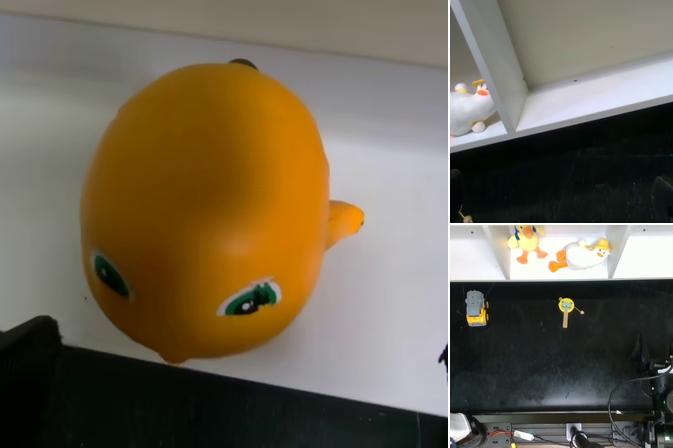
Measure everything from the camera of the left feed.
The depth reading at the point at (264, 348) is 19 centimetres.
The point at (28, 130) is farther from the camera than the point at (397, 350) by 5 centimetres.
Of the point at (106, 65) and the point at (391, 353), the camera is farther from the point at (106, 65).
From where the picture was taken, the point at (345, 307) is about 19 centimetres away.
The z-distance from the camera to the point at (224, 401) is 19 centimetres.
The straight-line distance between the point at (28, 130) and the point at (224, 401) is 19 centimetres.
